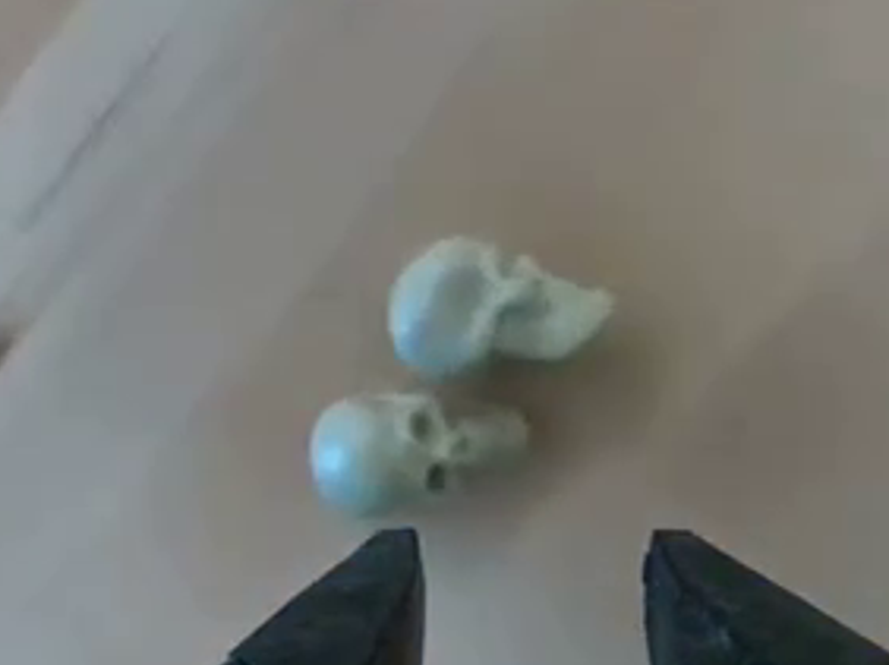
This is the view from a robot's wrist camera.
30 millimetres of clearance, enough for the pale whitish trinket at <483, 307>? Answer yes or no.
yes

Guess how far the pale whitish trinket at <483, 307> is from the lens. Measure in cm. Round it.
12 centimetres

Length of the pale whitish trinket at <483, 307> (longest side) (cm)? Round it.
2 centimetres

